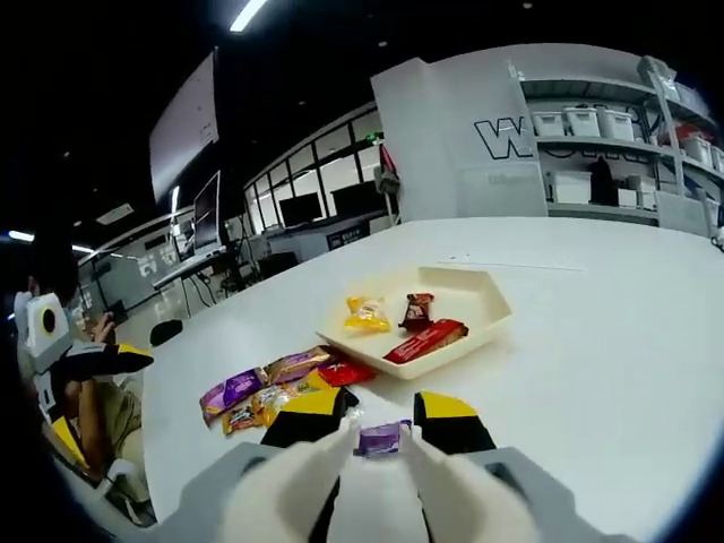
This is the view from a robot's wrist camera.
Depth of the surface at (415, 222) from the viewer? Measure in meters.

1.103 meters.

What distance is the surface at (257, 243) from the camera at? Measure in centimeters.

445.2 centimeters.

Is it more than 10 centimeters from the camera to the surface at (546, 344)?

Yep.

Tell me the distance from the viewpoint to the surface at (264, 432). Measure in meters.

0.156 meters.

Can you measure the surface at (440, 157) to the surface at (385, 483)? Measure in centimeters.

272.6 centimeters.

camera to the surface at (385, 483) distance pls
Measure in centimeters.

10.7 centimeters.

